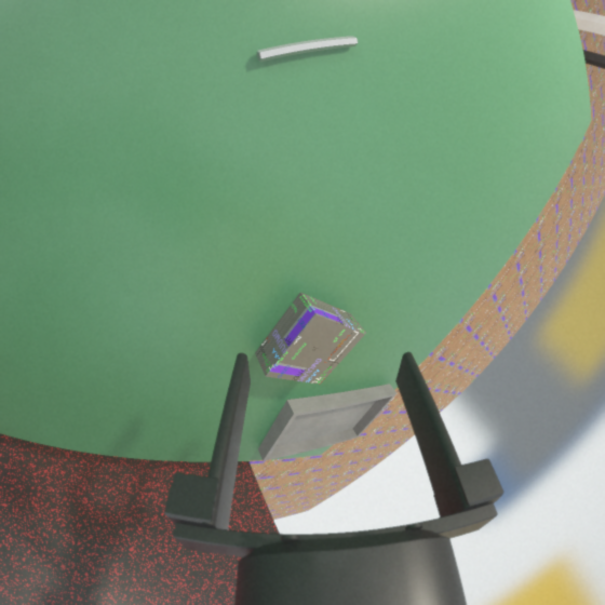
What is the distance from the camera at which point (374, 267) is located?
0.275m

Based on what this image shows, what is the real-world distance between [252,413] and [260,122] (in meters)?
0.311

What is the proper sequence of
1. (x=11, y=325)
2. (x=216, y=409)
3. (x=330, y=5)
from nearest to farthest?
(x=330, y=5), (x=11, y=325), (x=216, y=409)

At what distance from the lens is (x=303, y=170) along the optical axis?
0.610ft

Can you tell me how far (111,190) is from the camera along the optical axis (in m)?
0.139

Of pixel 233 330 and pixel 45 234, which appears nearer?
pixel 45 234

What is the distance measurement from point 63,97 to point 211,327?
201 millimetres

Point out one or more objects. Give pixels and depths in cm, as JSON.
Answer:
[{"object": "tray", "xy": [323, 422], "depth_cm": 44.1}, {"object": "box", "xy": [308, 341], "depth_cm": 24.8}]

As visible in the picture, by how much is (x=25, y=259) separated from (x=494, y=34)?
433mm

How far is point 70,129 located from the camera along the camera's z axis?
10.5 centimetres

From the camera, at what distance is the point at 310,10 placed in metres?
0.115

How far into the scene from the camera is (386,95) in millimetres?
171

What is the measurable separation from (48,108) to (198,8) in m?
0.098

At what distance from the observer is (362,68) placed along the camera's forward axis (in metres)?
0.152

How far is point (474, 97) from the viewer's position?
0.640ft

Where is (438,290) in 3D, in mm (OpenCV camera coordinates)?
(176, -16, 353)

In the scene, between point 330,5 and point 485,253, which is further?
point 485,253

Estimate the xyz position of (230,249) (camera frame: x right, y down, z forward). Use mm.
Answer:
(-50, -38, 200)
